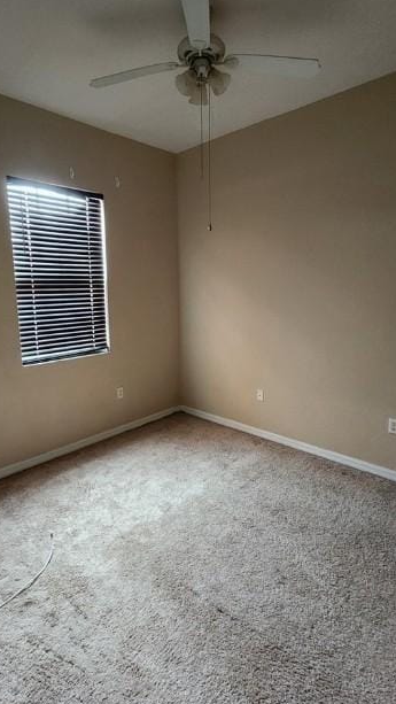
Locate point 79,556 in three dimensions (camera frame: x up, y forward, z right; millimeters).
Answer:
(-1065, 1895, -623)

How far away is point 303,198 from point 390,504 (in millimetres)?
2239

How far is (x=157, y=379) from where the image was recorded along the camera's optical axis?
378cm

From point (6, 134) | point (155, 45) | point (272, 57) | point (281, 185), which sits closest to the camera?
point (272, 57)

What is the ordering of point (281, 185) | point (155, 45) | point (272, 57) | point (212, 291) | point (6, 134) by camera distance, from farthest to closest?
point (212, 291), point (281, 185), point (6, 134), point (155, 45), point (272, 57)

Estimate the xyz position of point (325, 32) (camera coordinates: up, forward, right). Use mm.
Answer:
(1710, 1924, 677)

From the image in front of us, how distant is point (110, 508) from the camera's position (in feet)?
7.59

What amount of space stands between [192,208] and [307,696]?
3491 millimetres

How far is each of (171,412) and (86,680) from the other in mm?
2710

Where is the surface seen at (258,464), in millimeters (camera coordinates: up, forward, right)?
(-872, 2887, 466)

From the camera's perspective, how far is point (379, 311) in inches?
102

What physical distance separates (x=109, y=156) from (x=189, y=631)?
10.9 ft

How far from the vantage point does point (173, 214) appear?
3701 millimetres

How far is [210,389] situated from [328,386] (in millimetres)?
1226

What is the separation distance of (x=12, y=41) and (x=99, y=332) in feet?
6.69

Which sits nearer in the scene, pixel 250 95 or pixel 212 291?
pixel 250 95

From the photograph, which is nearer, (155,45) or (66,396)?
(155,45)

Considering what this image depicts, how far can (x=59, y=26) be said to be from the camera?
1769 millimetres

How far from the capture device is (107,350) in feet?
10.8

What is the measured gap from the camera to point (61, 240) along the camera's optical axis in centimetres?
285

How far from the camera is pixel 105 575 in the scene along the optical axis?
1.77 m

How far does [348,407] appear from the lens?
9.27 ft

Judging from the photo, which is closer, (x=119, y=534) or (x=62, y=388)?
(x=119, y=534)
